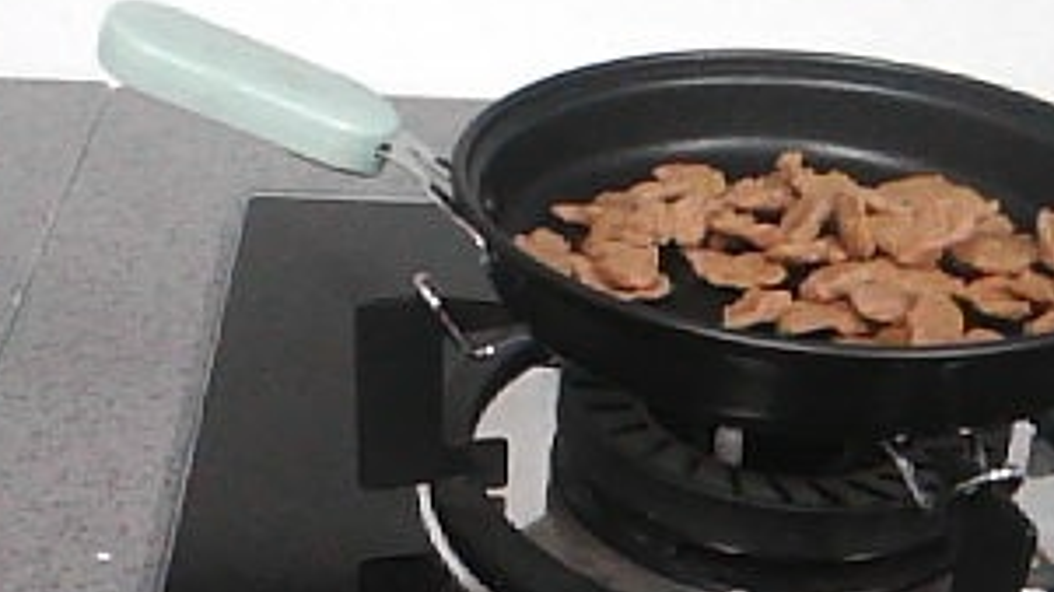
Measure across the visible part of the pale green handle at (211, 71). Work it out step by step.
True size: about 6.3 cm
Edges: (102, 27), (387, 143)
Size in pixels = sqrt((387 - 102)^2 + (143 - 27)^2) = 308 px
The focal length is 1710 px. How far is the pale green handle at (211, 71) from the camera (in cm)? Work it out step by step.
Depth = focal length * true size / size in pixels = 1710 * 6.3 / 308 = 35.0 cm
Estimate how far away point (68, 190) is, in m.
0.574
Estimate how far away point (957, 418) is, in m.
0.342
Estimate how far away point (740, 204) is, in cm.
41.4
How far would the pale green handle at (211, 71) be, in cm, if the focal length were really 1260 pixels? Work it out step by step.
Depth = focal length * true size / size in pixels = 1260 * 6.3 / 308 = 25.8 cm
